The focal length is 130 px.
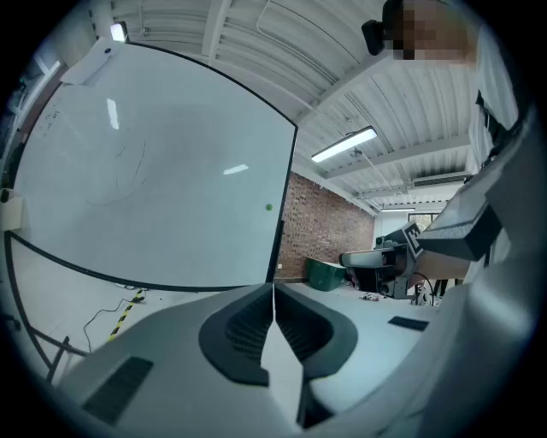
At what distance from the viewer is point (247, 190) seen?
1.782 feet

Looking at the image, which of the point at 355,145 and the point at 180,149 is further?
the point at 355,145

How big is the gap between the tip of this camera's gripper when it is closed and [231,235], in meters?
0.436

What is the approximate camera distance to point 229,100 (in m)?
0.449

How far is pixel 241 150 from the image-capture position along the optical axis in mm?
514

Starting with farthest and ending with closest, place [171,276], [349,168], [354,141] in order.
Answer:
[349,168] > [354,141] > [171,276]

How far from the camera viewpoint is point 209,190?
0.445m

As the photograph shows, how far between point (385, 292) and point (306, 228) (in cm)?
301.9

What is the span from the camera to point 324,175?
3.540 m

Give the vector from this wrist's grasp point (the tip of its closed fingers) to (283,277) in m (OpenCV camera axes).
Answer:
(0.206, 1.341, 2.729)

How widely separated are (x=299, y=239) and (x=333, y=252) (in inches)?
55.17

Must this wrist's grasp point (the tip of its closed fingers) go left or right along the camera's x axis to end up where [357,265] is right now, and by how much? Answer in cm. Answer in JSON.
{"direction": "right", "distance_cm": 13.6}

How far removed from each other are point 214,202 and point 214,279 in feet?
1.001

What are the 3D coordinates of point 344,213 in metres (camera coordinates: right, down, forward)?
(2.242, -0.141, 3.843)

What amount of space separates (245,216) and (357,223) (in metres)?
4.858

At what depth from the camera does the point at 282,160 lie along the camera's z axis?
659mm

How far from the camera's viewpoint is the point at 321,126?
2.005 meters

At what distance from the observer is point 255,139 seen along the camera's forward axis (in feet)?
1.803

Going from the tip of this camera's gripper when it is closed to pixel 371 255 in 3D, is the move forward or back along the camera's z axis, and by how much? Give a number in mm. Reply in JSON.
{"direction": "forward", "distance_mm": 76}

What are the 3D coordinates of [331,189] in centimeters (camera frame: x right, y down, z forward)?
(168.6, -83.9, 358.5)

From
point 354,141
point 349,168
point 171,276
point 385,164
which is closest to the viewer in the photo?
point 171,276

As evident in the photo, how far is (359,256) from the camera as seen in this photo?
19.3cm

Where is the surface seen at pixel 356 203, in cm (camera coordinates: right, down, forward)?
(292.1, -51.9, 409.3)

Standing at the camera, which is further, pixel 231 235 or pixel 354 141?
pixel 354 141

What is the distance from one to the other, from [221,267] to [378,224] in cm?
591.7

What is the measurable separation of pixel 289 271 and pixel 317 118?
3207mm
